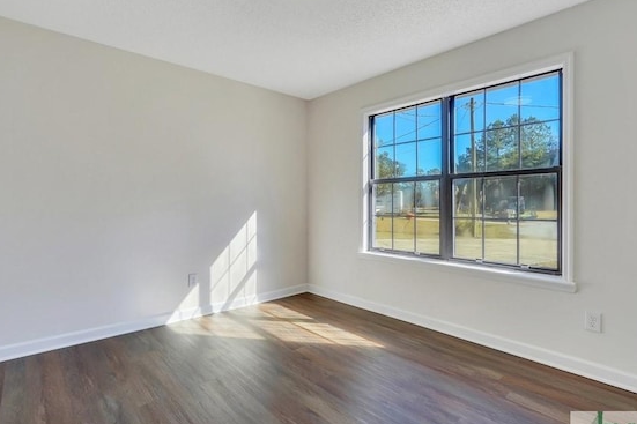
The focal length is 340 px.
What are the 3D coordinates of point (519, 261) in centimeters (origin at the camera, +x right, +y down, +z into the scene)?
(160, 40, 270)

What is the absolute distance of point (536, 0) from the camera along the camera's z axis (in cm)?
230

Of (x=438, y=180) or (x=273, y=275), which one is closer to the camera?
(x=438, y=180)

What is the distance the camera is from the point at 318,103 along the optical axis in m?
4.37

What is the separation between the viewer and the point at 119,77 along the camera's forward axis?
119 inches

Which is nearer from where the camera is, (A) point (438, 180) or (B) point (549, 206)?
(B) point (549, 206)

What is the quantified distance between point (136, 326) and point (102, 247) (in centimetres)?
79

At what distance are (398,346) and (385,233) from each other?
4.16ft

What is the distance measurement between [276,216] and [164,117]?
1.67 meters

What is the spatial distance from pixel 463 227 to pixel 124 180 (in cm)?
307

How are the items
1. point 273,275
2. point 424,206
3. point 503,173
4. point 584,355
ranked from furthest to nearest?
point 273,275, point 424,206, point 503,173, point 584,355

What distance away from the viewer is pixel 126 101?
10.1 feet

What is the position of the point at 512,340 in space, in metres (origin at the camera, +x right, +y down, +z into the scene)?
(1.52, 1.01, 2.65)

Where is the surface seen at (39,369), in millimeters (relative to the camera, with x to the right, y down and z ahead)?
(-1976, 1116, 2405)

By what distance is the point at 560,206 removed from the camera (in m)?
2.48

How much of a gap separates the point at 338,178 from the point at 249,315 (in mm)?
1868

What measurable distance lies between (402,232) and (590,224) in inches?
62.4

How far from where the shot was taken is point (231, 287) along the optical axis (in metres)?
3.82

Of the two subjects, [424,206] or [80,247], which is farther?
[424,206]

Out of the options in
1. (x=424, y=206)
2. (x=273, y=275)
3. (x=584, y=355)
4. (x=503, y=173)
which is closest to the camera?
(x=584, y=355)

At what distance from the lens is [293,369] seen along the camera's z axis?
7.95 ft

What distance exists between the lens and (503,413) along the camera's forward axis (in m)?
1.90

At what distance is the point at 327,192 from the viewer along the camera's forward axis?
4.26 metres
